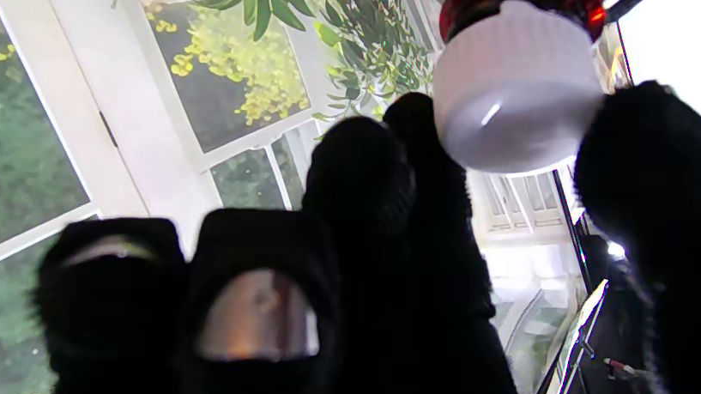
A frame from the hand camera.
I need to know which is nearer the camera, the surface at column 576, row 93 or the surface at column 275, row 54. surface at column 576, row 93
Assess if the surface at column 295, row 3 is at a larger distance from the camera than the surface at column 93, row 191. Write 1 for yes and 0 for no. 1
Estimate the real-world distance between the surface at column 576, row 93 and the surface at column 516, row 314. (Unit: inches) 47.9
Nearer to camera: the surface at column 516, row 314, or the surface at column 572, row 213? surface at column 516, row 314
Say the depth of the surface at column 45, row 376. (Unit: inches) 16.6
Please determine how far apart the surface at column 93, row 191 and the surface at column 275, row 54 are. (Unit: inches) 11.8
